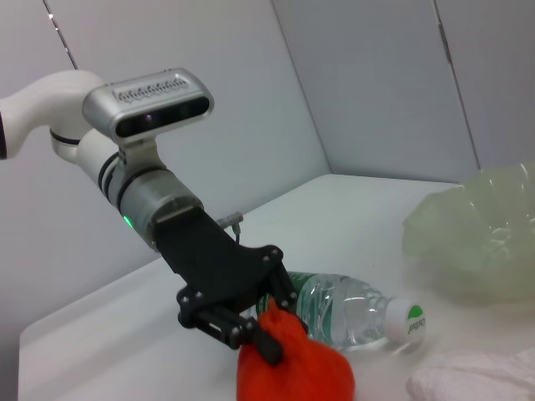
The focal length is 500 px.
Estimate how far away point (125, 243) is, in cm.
87.6
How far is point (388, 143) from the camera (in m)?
0.80
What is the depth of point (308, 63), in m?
0.90
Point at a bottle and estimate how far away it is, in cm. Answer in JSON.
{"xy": [346, 313], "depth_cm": 40.6}
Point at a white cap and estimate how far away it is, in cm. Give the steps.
Location: (404, 315)
Edges: (405, 299), (405, 342)
Apparent size = 342 − 299 = 43 px
Physical size ≈ 3.2 cm
Distance from the camera = focal length × physical size ÷ apparent size = 500 × 3.2 ÷ 43 = 37.2 cm
